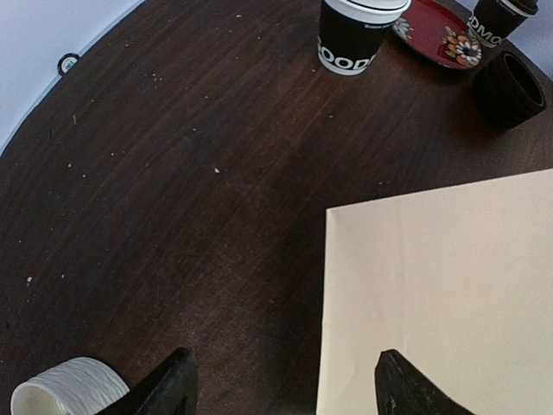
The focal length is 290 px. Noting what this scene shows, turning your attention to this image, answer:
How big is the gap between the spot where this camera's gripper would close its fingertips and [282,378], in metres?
0.17

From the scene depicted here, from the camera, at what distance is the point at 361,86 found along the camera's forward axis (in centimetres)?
30.1

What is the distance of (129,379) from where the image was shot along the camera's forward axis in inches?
8.79

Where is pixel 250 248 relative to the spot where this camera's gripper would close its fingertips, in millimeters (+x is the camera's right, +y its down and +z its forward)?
(-31, -24, 164)

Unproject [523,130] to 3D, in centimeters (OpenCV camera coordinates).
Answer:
(34.6, -12.5, 31.0)

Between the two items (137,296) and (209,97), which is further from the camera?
(209,97)

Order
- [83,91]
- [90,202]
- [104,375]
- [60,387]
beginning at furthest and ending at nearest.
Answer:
[83,91]
[90,202]
[104,375]
[60,387]

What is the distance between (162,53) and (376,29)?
0.25 meters

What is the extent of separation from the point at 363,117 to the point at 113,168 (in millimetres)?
271

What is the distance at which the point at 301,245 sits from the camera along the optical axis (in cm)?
26.0

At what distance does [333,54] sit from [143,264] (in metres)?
0.29

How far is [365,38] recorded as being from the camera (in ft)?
0.77

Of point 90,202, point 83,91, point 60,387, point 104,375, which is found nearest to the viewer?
point 60,387

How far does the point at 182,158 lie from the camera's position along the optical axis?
27.2 cm

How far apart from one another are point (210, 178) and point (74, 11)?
1.103 feet

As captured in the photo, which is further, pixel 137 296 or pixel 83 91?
pixel 83 91

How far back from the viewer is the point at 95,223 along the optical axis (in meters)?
0.25

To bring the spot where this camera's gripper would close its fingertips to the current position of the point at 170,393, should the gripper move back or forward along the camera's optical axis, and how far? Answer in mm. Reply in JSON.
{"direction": "back", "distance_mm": 26}

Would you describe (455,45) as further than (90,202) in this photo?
Yes

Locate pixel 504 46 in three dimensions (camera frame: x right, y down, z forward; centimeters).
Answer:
(38.8, -30.0, 35.0)

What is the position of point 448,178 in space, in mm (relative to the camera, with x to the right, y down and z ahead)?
(181, -42, 283)

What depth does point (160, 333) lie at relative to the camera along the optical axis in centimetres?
23.6

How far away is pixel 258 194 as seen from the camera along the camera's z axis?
0.880 feet

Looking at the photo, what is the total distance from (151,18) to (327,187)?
1.122 ft

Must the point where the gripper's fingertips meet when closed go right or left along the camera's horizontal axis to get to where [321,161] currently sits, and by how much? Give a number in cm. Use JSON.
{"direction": "right", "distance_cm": 3.6}

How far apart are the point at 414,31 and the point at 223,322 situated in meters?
0.43

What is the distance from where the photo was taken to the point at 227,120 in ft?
0.93
